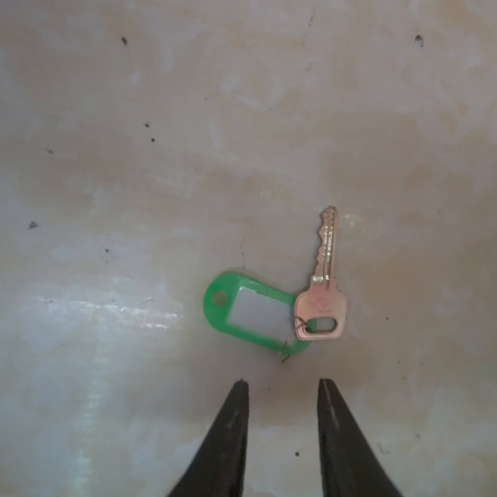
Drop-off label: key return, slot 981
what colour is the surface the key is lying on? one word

Beige

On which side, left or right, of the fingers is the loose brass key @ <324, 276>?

right

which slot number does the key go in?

Slot 981

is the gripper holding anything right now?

Nothing, the jaws are empty

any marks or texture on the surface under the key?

It's faintly mottled with small dark specks scattered across it.

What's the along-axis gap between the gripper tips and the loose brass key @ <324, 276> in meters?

0.038

